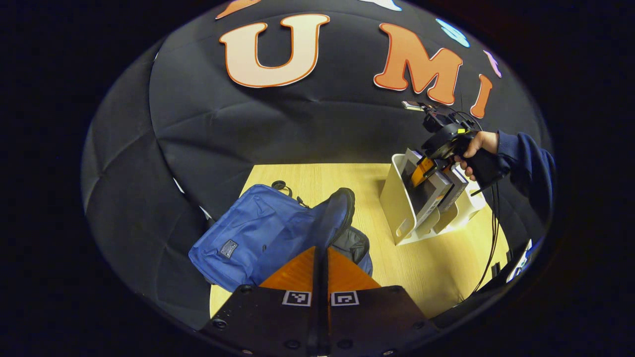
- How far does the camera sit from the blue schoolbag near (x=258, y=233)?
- 31.9 cm
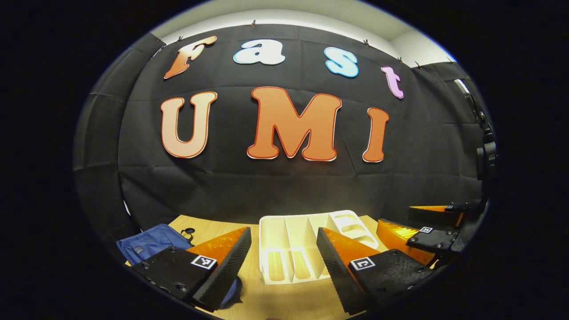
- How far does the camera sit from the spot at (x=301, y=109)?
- 51.1 cm
